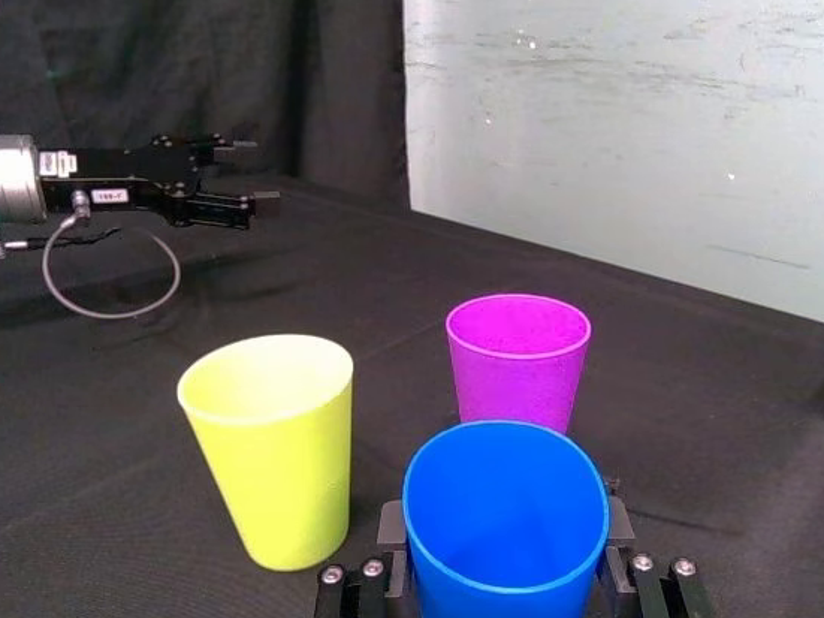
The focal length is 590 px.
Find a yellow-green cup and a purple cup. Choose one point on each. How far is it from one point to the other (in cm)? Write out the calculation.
Yellow-green cup: at (265, 401), depth ≈ 25.0 cm
Purple cup: at (516, 386), depth ≈ 24.5 cm
Offset in the image plane ≈ 10.6 cm
Depth offset = 25.0 - 24.5 = 0.5 cm
Total distance = √(offset in the image plane² + depth offset²) = √(10.6² + 0.5²) = 10.6 cm
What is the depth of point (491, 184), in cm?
97.4
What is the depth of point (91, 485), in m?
0.285
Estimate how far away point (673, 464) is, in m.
0.301
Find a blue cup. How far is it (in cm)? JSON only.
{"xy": [504, 499], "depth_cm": 18.9}
